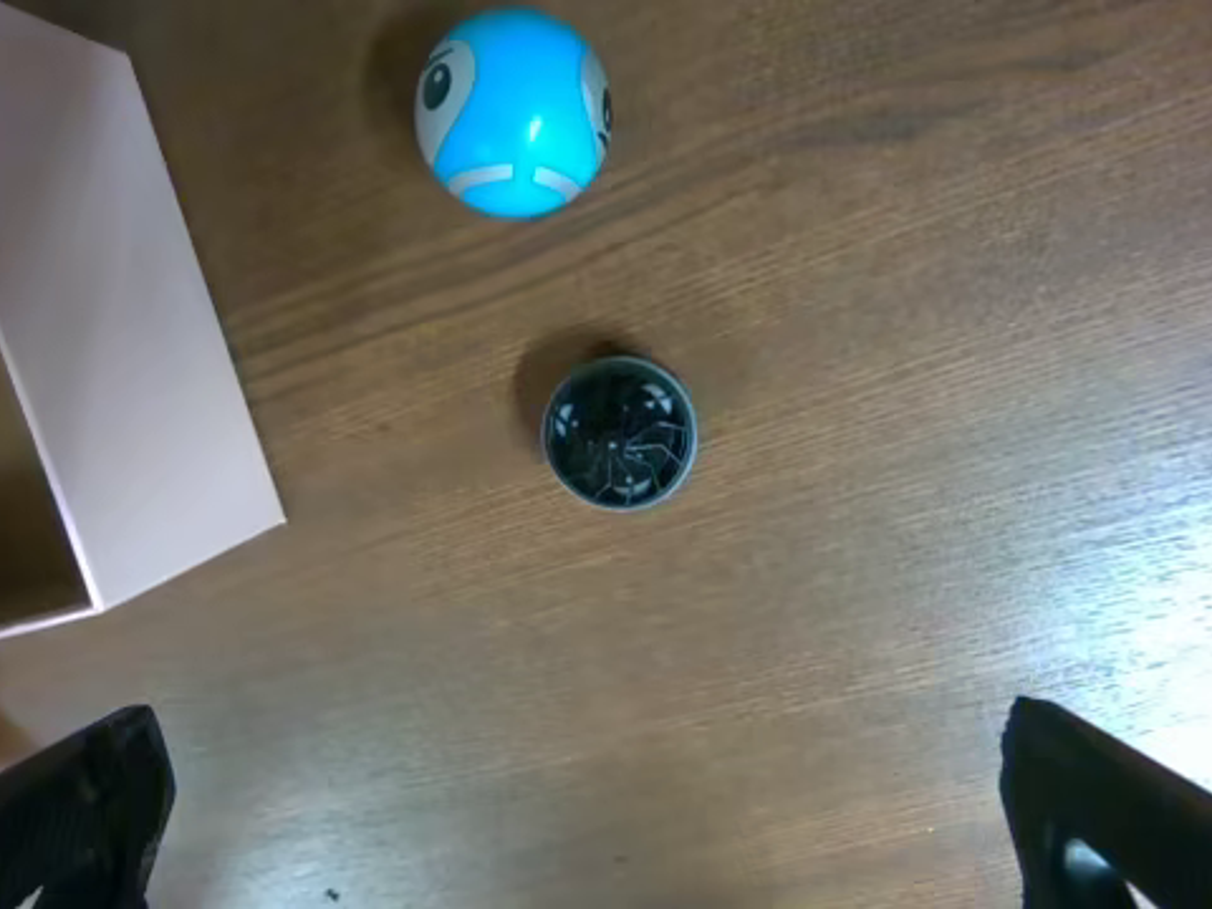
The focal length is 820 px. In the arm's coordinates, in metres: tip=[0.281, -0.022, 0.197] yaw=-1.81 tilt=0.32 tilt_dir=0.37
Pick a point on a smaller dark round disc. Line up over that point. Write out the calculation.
Smaller dark round disc: at (617, 420)
Going straight down, the gripper lands at: (668, 464)
Gap right in the image ≈ -0.017 m
Gap up in the image ≈ 0.014 m
Image right, in the arm's axes = (cos(yaw), sin(yaw)) = (cos(-1.81), sin(-1.81)) = (-0.237, -0.972)
Image up, in the arm's axes = (-sin(yaw), cos(yaw)) = (0.972, -0.237)
Move = gap right × image right + gap up × image up = -0.017 × (-0.237, -0.972) + 0.014 × (0.972, -0.237) = (0.018, 0.013) m
Target = tip + move = (0.281, -0.022) + (0.018, 0.013) = (0.299, -0.009) m
Distance to move = √(0.018² + 0.013²) = 0.022 m
Lined up before the move (within 0.02 m)? 0.022 ≥ 0.02, so no
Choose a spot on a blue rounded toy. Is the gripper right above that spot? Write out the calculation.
Blue rounded toy: at (511, 104)
Going straight down, the gripper lands at: (668, 464)
Gap right in the image ≈ -0.043 m
Gap up in the image ≈ 0.107 m
Image right, in the arm's axes = (cos(yaw), sin(yaw)) = (cos(-1.81), sin(-1.81)) = (-0.237, -0.972)
Image up, in the arm's axes = (-sin(yaw), cos(yaw)) = (0.972, -0.237)
Move = gap right × image right + gap up × image up = -0.043 × (-0.237, -0.972) + 0.107 × (0.972, -0.237) = (0.114, 0.016) m
Target = tip + move = (0.281, -0.022) + (0.114, 0.016) = (0.395, -0.006) m
Distance to move = √(0.114² + 0.016²) = 0.115 m
Lined up (within 0.02 m)? 0.115 ≥ 0.02, so no
